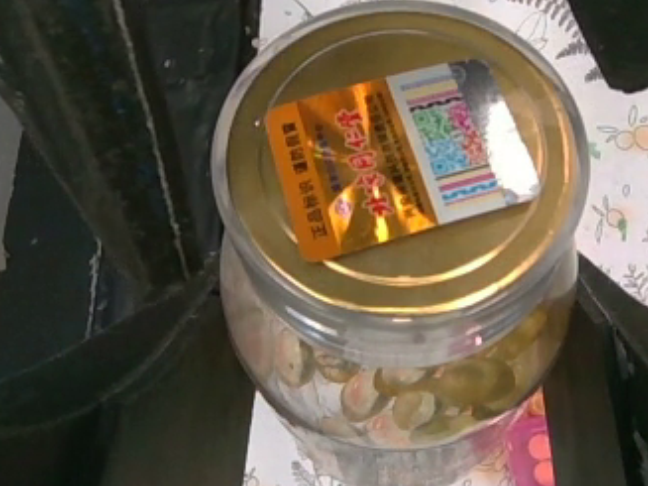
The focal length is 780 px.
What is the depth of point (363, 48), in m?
0.088
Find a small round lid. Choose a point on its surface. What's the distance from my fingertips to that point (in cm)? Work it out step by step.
Where the fingertips would meet: at (403, 256), depth ~ 14.9 cm
Small round lid: at (470, 266), depth ~ 7.5 cm
Ahead = object depth - fingertip depth = 7.5 - 14.9 = -7.4 cm
Right of the fingertips ~ 0.7 cm
Down from the fingertips ~ -0.8 cm
Straight-line distance = sqrt(ahead**2 + right**2 + down**2) = sqrt((-7.4)**2 + 0.7**2 + (-0.8)**2) = 7.5 cm
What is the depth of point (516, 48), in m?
0.088
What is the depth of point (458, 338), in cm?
8.0
